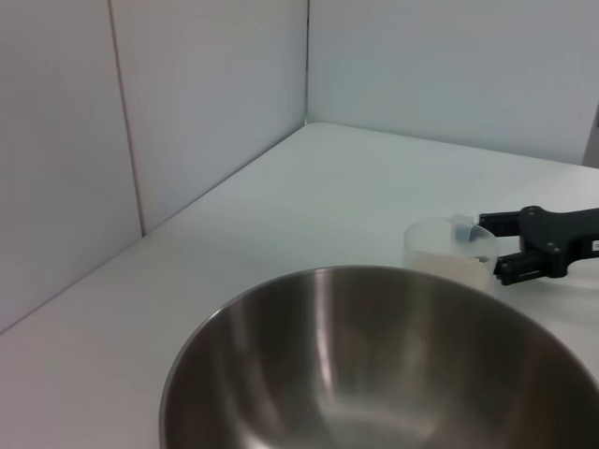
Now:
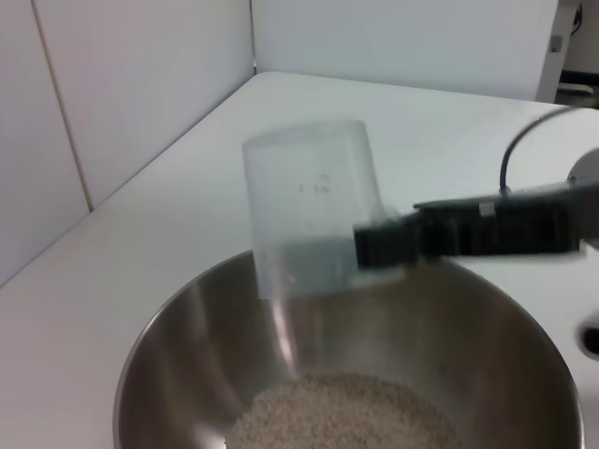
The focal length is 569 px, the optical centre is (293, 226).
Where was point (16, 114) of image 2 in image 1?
[90, 135]
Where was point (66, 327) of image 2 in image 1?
[114, 338]
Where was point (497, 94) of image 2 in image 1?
[544, 156]
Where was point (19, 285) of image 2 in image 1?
[72, 296]
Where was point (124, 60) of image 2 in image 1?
[190, 97]
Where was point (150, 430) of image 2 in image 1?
[193, 432]
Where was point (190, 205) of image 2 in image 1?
[238, 236]
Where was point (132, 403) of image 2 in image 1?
[180, 401]
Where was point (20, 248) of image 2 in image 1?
[77, 261]
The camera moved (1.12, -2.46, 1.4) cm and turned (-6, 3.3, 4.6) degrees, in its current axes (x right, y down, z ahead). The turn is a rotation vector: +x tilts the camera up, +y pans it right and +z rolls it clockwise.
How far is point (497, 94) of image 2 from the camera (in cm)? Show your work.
Same point in image 1: (544, 156)
Lens distortion: small
With the camera's turn undone = (544, 156) rotated by (6, -3.3, -4.6) degrees = (502, 78)
Parallax in y = 78 - 94 = -16 px
Pixels from centre = 78 - 226 = -148 px
Depth = (focal length * move down - pixels from centre * move ahead) / parallax = (569 * (-2.46) - (-148) * 1.4) / (-16) = (-1399.74 - (-207.2)) / (-16) = -1192.54 / (-16) = 74.5 cm
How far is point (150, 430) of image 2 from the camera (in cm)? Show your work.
Same point in image 1: (193, 432)
Lens distortion: small
With the camera's turn undone = (193, 432) rotated by (6, -3.3, -4.6) degrees = (177, 377)
Parallax in y = 377 - 430 = -53 px
Pixels from centre = 377 - 226 = 151 px
Depth = (focal length * move down - pixels from centre * move ahead) / parallax = (569 * (-2.46) - 151 * 1.4) / (-53) = (-1399.74 - 211.4) / (-53) = -1611.14 / (-53) = 30.4 cm
